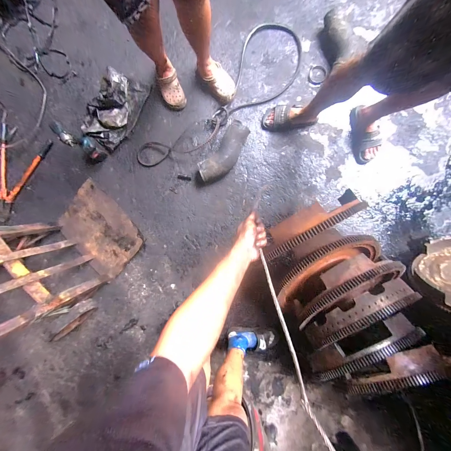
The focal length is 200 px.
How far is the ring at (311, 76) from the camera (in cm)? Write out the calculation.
Opposite edges: (316, 64), (316, 86)
Physical size ≈ 11.8 cm
Size in pixels = 86 − 64 = 22 px
Distance from the camera = focal length × physical size / size in pixels = 200 × 11.8 / 22 = 107.3 cm
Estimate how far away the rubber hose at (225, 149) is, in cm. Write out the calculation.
Opposite edges: (246, 126), (203, 182)
Physical size ≈ 38.6 cm
Size in pixels = √((246 − 203)² + (182 − 126)²) = 71 px
Distance from the camera = focal length × physical size / size in pixels = 200 × 38.6 / 71 = 108.7 cm
